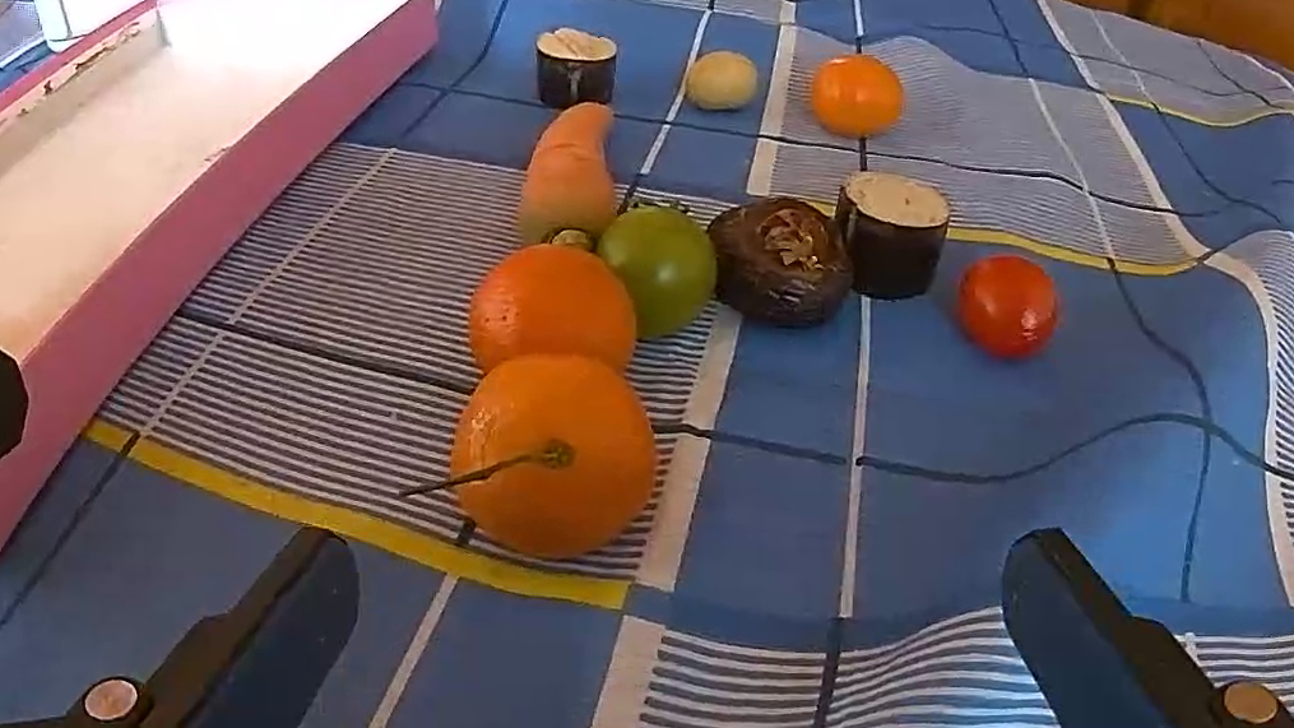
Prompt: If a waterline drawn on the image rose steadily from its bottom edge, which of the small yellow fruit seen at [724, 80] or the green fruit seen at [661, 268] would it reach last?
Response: The small yellow fruit.

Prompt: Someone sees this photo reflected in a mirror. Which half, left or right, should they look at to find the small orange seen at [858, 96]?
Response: Left.

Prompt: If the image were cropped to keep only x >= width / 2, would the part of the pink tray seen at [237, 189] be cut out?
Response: Yes.

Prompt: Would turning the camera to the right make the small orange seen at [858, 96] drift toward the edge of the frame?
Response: No.

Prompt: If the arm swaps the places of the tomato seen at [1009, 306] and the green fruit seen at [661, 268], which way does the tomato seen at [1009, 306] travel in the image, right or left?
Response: Left.

